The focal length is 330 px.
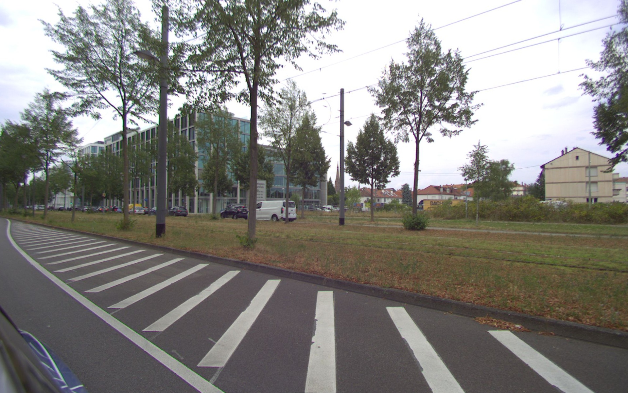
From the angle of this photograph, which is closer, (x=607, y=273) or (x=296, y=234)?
(x=607, y=273)

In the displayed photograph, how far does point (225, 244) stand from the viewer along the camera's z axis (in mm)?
10690

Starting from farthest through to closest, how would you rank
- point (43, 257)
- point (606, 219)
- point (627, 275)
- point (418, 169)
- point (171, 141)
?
point (171, 141) > point (606, 219) > point (418, 169) > point (43, 257) > point (627, 275)

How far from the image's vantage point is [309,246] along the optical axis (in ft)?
34.0

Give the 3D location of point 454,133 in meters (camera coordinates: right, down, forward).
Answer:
(7.46, -3.11, 16.78)

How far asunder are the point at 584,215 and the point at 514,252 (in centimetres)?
2816

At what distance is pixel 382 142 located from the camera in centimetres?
3226

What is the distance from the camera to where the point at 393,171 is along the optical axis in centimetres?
3212

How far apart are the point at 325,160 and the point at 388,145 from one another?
10.9 metres

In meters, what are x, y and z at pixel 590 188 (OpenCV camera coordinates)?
(51.61, -1.24, 59.88)

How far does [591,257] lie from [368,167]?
25.8 m

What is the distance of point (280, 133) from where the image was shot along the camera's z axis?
25.4 m

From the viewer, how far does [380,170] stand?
32.9 metres

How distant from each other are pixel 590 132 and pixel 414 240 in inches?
780

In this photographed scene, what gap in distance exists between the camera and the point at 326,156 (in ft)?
127

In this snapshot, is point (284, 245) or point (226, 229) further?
point (226, 229)

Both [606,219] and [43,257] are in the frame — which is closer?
[43,257]

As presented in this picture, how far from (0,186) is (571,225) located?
2987 inches

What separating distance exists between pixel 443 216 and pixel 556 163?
135 feet

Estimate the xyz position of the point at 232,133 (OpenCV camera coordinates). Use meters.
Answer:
(-7.18, -5.66, 30.68)

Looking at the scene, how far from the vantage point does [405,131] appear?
773 inches

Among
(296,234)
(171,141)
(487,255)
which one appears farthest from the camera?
(171,141)

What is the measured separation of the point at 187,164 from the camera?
38.4 meters
